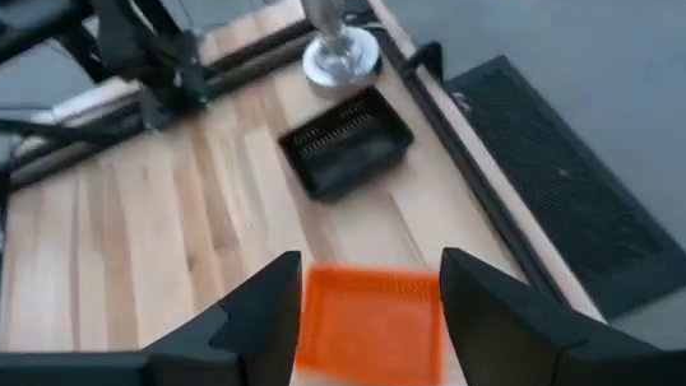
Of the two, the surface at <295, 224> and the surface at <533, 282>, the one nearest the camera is the surface at <533, 282>.
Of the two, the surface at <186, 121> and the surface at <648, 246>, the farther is the surface at <648, 246>.
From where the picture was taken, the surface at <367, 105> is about 59.7 centimeters away.
